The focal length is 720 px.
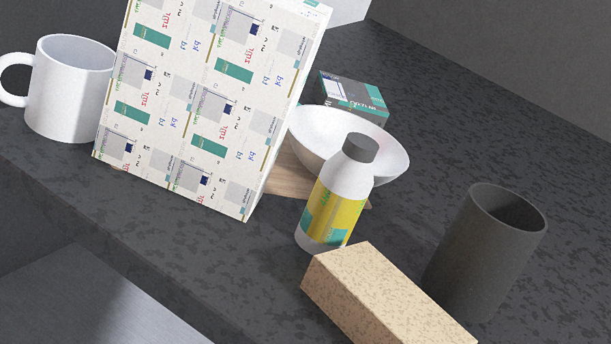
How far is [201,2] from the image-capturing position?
580 millimetres

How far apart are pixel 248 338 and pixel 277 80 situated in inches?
8.15

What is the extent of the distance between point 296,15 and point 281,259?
0.21m

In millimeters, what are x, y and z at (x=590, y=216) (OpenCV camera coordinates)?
(375, 59, 952)

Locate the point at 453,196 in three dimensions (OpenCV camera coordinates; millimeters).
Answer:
(175, 30, 859)

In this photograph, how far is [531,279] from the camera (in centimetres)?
75.6

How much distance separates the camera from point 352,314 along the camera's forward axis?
567mm

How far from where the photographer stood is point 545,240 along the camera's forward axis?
846 millimetres

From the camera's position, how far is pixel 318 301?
1.944 ft

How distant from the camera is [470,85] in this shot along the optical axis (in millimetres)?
1260

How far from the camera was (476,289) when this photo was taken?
632 mm

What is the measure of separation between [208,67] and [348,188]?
0.16m

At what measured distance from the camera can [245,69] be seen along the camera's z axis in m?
0.60

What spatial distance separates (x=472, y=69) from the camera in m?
1.34

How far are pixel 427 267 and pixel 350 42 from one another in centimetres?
63.8

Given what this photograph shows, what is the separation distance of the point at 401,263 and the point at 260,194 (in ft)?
0.49

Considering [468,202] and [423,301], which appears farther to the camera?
[468,202]

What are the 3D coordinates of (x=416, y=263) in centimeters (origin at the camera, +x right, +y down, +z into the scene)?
(10.8, 8.9, 70.3)

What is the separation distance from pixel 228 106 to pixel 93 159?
145 mm
